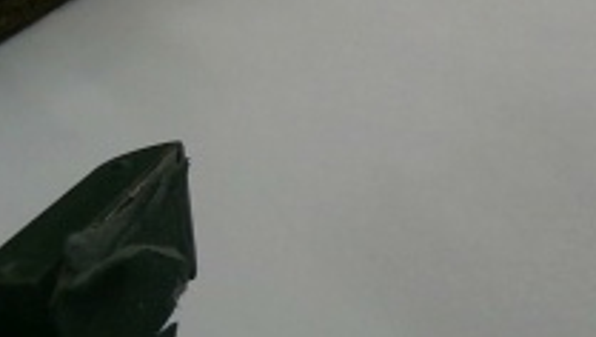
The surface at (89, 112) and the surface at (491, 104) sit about 7.9 in from each other.
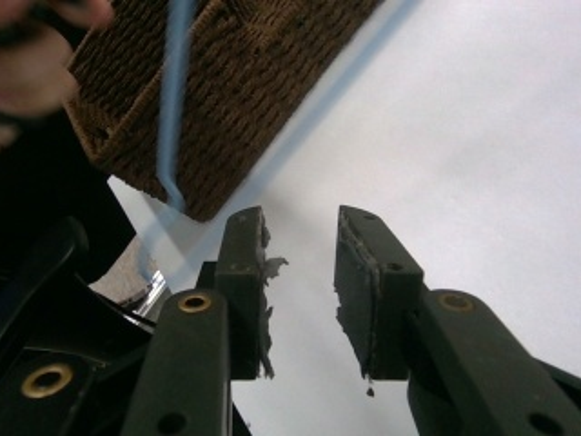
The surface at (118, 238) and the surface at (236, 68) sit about 48.9 in from each other.
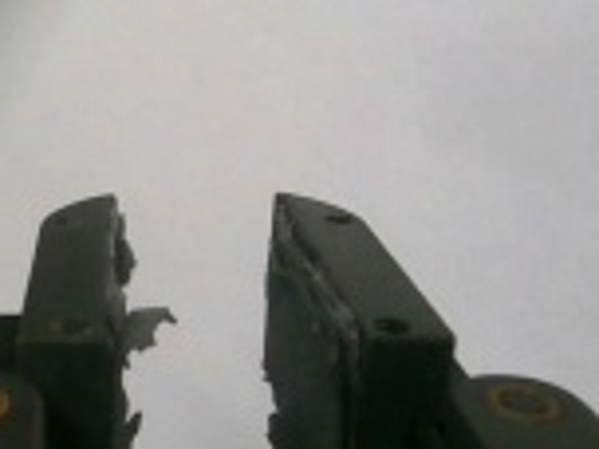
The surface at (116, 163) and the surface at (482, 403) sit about 8.6 in from each other.
